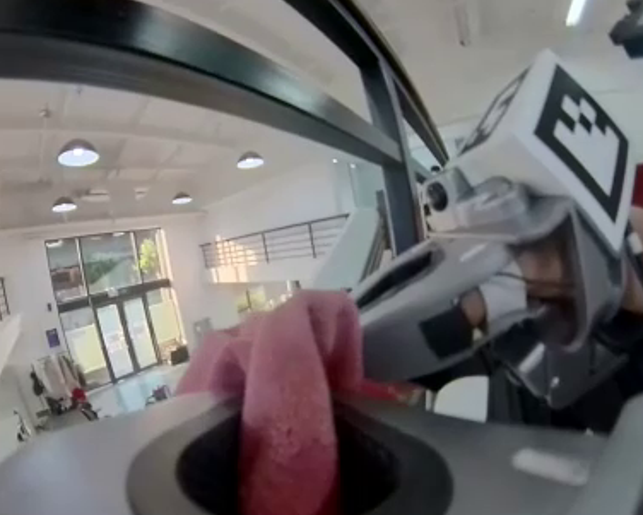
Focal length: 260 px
In this photo, of point (x=101, y=94) and point (x=412, y=106), the one closer to the camera is point (x=412, y=106).
The segment joining point (x=101, y=94) and point (x=322, y=218) has a length of 4.73 m.
Point (x=165, y=389) has a depth from the camera of 4.73 m.
